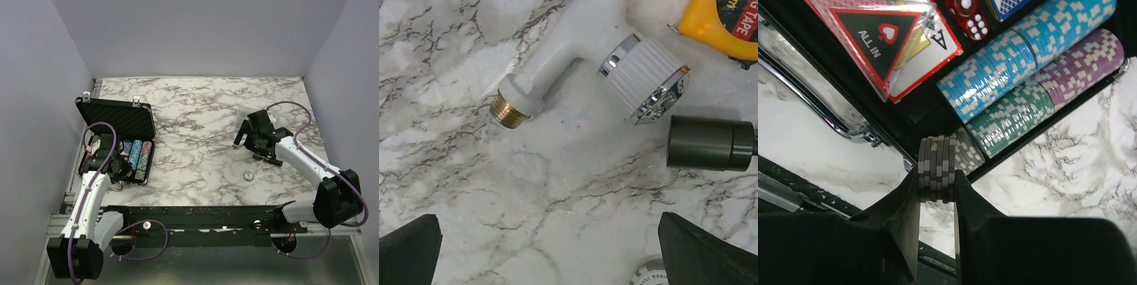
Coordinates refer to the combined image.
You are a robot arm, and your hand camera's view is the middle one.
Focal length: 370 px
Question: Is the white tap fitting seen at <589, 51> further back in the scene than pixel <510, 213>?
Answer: nope

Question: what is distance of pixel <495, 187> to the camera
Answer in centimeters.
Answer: approx. 24.7 centimeters

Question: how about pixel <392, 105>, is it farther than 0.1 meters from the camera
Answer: yep

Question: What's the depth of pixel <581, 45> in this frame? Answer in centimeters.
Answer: approx. 18.8 centimeters

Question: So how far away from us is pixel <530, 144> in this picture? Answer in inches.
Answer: approx. 9.2 inches

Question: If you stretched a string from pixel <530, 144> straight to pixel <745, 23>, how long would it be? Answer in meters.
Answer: approx. 0.133 meters

